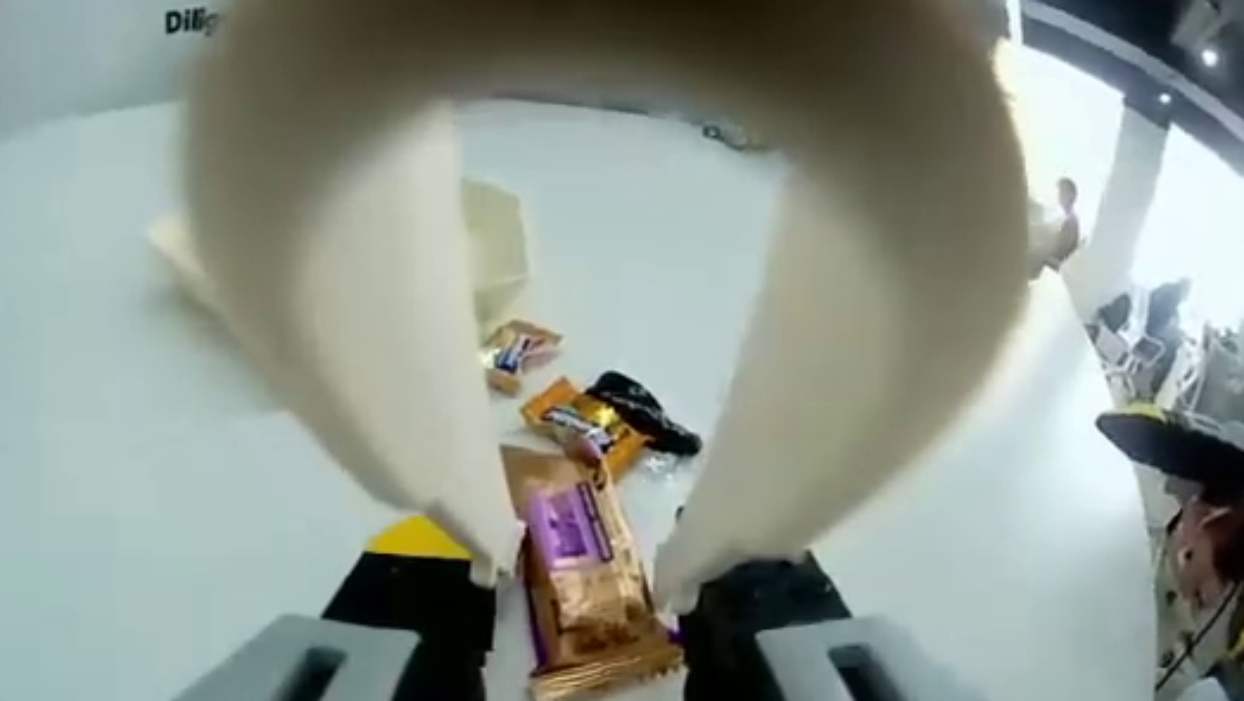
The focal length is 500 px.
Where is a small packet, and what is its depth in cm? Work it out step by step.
Position in the image: (589, 431)
Edges: (541, 394), (632, 462)
Span in pixels = sqrt((632 - 541)^2 + (462 - 394)^2) = 114 px
Physical span ≈ 4.1 cm
Distance from the camera = focal length * physical span / span in pixels = 500 * 4.1 / 114 = 18.0 cm
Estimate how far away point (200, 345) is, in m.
0.165
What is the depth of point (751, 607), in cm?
6.2
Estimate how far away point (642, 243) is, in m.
0.368
